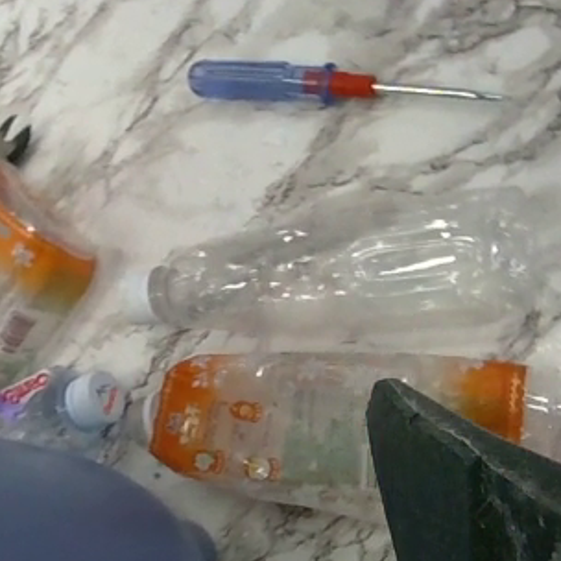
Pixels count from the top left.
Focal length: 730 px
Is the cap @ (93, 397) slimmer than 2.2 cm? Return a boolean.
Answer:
false
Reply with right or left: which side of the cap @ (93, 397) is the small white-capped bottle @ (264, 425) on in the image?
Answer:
right
